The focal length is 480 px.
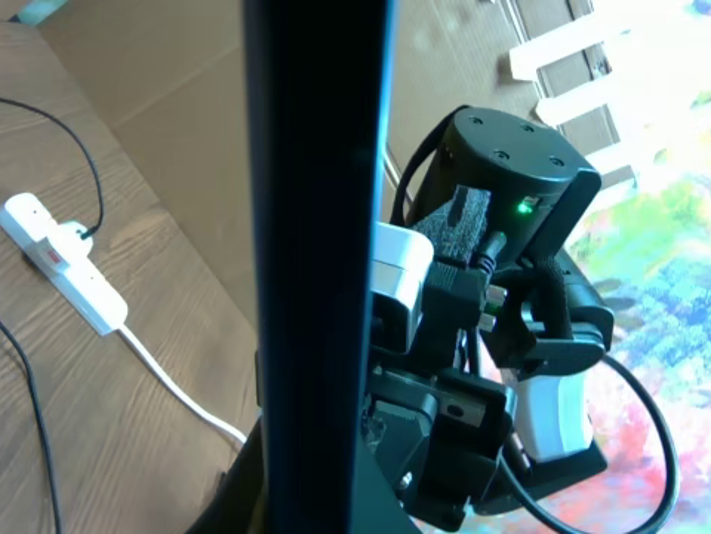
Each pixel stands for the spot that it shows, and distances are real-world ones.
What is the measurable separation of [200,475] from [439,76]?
30.94 inches

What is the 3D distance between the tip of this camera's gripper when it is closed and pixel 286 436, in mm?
42

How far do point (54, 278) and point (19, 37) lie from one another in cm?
46.8

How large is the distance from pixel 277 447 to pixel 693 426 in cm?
152.9

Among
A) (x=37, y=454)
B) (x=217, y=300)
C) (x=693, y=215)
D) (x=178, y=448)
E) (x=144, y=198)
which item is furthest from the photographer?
(x=693, y=215)

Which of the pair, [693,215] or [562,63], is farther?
[693,215]

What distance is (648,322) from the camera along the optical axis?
114.8 centimetres

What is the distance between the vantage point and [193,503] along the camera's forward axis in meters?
0.633

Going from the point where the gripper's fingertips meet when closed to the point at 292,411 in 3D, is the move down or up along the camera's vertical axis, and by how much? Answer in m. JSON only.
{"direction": "up", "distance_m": 0.018}

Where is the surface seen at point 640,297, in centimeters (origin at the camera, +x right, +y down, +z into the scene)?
(62.8, 6.8, 112.0)

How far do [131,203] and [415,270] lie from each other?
0.826m

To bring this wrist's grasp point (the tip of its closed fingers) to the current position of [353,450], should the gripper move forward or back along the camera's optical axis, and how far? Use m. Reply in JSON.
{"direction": "back", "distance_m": 0.037}

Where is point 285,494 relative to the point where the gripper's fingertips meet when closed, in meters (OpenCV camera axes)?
(0.001, -0.006, -0.036)

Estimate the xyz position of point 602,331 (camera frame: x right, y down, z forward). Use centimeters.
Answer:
(13.4, 3.5, 27.4)

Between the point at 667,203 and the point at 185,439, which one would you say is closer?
the point at 185,439

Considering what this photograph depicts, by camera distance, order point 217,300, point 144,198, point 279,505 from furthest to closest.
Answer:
point 217,300
point 144,198
point 279,505

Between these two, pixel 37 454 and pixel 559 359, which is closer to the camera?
pixel 559 359

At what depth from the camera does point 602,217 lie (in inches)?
40.85

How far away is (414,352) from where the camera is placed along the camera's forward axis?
0.185m

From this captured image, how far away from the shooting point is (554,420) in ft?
1.193

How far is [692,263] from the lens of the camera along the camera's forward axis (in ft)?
3.570

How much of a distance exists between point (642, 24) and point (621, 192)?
30.5 cm

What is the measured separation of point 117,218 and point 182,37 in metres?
0.353

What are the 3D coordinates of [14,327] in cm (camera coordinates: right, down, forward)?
(-37.5, 6.6, 49.4)

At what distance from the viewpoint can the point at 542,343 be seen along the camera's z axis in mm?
258

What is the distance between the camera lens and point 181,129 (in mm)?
901

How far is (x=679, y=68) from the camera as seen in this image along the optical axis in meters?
0.929
